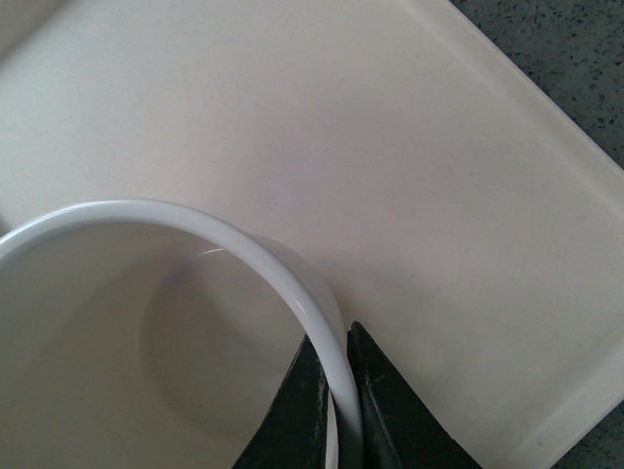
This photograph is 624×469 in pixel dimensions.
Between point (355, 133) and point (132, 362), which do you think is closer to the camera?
point (132, 362)

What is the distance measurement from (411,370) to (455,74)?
0.131 meters

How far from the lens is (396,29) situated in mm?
193

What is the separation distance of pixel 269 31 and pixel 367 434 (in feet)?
0.589

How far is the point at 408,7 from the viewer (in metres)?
0.194

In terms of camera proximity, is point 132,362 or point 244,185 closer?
point 132,362

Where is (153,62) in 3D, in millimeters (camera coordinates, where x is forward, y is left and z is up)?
(193, 73, 79)

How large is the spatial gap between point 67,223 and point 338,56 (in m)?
0.150

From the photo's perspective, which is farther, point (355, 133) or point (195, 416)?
point (355, 133)

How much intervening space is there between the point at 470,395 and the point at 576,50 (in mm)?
160

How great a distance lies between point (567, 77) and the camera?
19.0 centimetres

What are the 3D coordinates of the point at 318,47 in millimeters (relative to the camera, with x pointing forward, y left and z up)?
(193, -3, 85)

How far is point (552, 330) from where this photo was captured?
0.177 m

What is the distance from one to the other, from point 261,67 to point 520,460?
0.200m

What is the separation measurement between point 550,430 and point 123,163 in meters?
0.214

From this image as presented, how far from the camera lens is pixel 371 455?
2.73 inches

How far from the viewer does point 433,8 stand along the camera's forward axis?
7.51 inches

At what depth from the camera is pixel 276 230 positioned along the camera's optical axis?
184mm

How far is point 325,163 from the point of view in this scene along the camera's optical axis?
187 mm

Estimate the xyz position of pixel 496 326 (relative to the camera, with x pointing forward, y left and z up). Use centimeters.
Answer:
(17.8, -7.8, -3.9)

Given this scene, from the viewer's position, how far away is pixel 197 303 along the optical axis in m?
0.175
